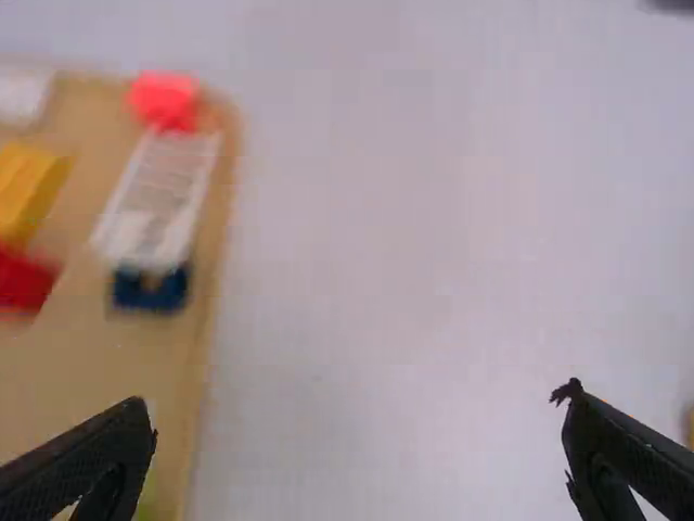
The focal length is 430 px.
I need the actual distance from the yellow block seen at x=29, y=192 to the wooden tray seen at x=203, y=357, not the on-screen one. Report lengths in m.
Just about 0.133 metres.
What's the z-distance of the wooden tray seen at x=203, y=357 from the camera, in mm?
243 millimetres, roughly.
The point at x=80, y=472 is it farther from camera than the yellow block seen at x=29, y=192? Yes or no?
no
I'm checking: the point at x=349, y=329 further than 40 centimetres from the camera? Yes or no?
no
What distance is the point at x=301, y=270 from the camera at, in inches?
About 10.5 inches.
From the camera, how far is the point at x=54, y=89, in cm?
Approximately 26.6 centimetres.
